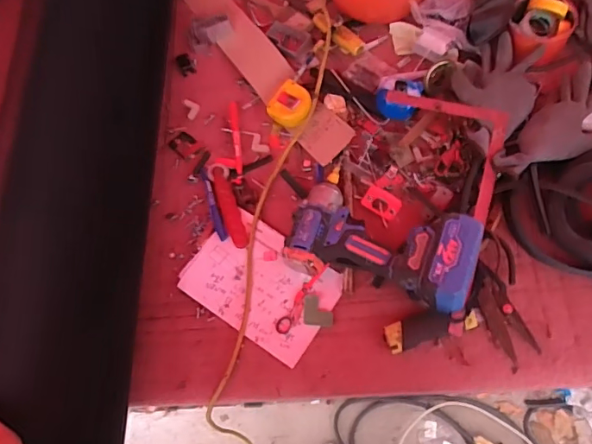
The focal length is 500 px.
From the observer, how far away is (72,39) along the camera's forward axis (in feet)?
2.267

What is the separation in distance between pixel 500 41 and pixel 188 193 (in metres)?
0.539

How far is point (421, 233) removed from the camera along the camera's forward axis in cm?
63.5

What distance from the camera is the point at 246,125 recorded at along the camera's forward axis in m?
0.807

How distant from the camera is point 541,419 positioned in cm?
125.7

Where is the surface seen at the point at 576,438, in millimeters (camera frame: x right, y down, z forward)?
(702, 542, 1243)

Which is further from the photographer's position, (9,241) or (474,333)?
(474,333)

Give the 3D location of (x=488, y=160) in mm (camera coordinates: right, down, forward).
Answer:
(276, -88, 709)

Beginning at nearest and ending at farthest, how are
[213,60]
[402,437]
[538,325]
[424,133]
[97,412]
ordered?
[97,412], [538,325], [424,133], [213,60], [402,437]

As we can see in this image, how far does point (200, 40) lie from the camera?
0.871 metres

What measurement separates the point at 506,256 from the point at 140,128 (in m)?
0.550

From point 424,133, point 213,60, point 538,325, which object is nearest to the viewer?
point 538,325

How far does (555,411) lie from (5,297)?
4.163ft

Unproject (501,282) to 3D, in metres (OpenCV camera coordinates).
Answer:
(0.282, 0.082, 0.679)

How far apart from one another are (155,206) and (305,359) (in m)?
0.332

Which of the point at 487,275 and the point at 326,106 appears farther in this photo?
the point at 326,106

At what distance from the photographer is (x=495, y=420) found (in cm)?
126.8

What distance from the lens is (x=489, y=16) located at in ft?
2.429

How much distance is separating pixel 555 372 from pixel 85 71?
0.751 meters

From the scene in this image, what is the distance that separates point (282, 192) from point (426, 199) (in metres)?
0.219

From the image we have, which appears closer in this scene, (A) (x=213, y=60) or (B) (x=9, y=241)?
(B) (x=9, y=241)

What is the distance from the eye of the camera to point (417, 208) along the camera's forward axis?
0.734 meters

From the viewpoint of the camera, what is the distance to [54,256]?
61.9 centimetres
